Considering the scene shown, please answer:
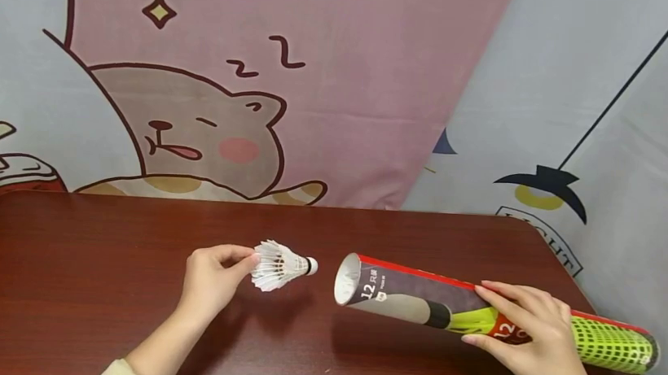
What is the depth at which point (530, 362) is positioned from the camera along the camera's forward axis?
0.412 m

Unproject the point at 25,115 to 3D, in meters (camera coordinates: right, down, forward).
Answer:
(-0.485, -0.129, 0.550)

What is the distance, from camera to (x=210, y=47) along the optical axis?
50.8 cm

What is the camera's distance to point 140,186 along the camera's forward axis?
66.5cm

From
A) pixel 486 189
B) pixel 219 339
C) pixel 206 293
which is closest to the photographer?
pixel 206 293

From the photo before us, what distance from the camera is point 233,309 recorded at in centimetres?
51.3

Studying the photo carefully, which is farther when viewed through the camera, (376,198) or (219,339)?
(376,198)

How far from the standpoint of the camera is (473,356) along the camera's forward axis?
0.504 metres

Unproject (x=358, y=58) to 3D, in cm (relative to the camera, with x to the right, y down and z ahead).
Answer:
(2.9, -18.8, 53.7)

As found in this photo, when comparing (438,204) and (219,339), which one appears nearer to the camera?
(219,339)

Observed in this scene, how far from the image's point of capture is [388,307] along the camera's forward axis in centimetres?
40.8

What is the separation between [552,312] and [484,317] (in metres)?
0.066

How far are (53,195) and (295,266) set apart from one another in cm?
52.3

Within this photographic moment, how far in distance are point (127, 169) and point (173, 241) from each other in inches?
6.70

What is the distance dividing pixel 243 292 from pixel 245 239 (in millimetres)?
116

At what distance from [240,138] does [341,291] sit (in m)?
0.319

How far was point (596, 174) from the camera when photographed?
0.666m

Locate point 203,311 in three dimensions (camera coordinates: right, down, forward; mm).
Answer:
(-140, 149, 386)

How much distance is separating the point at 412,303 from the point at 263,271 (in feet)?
0.595

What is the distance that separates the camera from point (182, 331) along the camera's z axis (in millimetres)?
363

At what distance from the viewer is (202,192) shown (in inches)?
27.05

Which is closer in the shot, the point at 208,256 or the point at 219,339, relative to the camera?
the point at 208,256

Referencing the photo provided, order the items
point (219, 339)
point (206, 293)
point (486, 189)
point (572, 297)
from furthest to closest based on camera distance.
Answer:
point (486, 189) → point (572, 297) → point (219, 339) → point (206, 293)
